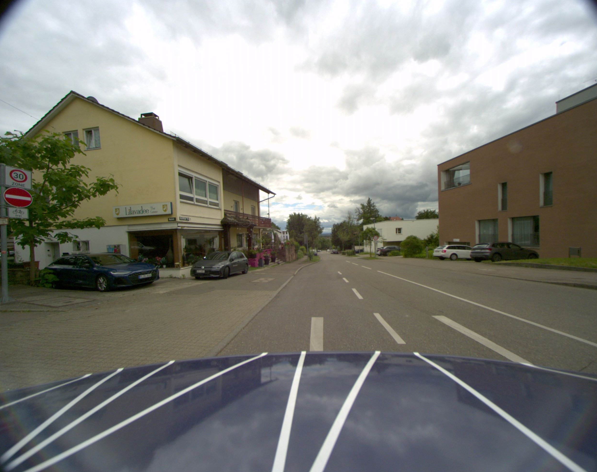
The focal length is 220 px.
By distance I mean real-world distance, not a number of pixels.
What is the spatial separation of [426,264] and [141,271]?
19.3 m

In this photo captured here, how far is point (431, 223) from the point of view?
48.5m

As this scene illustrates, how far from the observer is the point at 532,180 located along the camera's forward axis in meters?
17.2

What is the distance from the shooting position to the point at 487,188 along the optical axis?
68.5 feet

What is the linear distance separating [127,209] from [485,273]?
19420 millimetres

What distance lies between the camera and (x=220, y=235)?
1563 centimetres

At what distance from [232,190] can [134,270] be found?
41.4ft

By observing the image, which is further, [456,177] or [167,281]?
[456,177]

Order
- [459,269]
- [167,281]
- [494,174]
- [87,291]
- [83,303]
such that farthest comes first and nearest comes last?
[494,174]
[459,269]
[167,281]
[87,291]
[83,303]

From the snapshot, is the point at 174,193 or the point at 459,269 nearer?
the point at 174,193

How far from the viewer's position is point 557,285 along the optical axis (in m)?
7.68

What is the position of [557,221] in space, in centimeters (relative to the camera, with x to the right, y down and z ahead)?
(1915, -108, 1569)

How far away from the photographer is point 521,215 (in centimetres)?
1803

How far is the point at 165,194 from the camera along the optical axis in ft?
37.4

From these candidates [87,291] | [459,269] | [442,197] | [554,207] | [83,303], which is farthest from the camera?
[442,197]

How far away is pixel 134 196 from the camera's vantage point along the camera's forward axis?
38.8 ft

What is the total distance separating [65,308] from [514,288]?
1451cm

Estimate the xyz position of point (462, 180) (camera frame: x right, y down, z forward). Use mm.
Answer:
(18200, -6134, 24001)

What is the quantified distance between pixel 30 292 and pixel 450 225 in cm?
3279

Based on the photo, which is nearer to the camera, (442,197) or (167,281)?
(167,281)

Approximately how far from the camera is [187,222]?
12.0 metres

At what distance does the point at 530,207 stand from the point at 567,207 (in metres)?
2.29

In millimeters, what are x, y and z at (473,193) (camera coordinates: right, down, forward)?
(18210, -4366, 22383)
